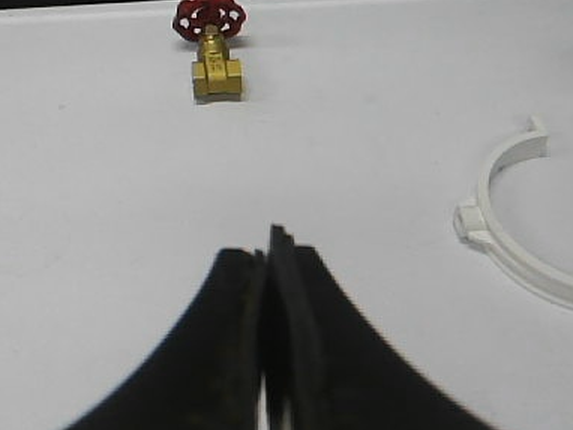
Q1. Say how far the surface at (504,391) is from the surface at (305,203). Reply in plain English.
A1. Close to 5.9in.

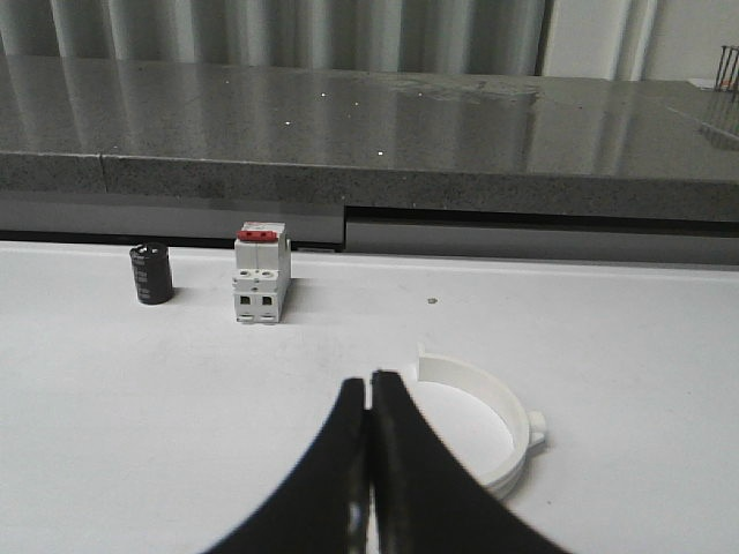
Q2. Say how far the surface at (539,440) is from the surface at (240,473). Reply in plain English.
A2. Close to 7.1in.

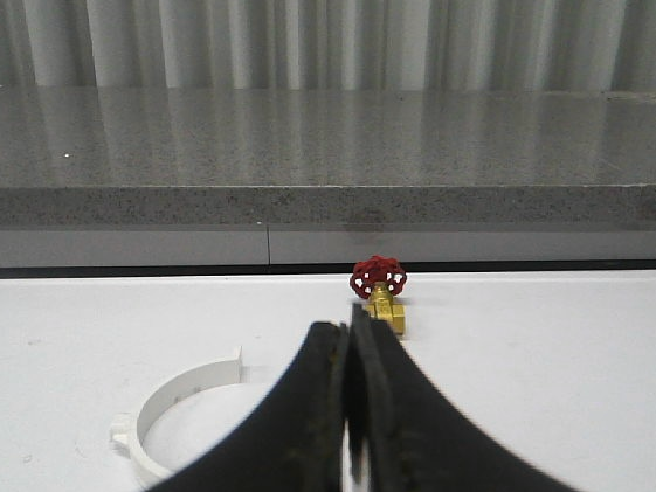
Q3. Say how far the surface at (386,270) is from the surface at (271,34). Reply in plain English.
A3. Close to 26.3in.

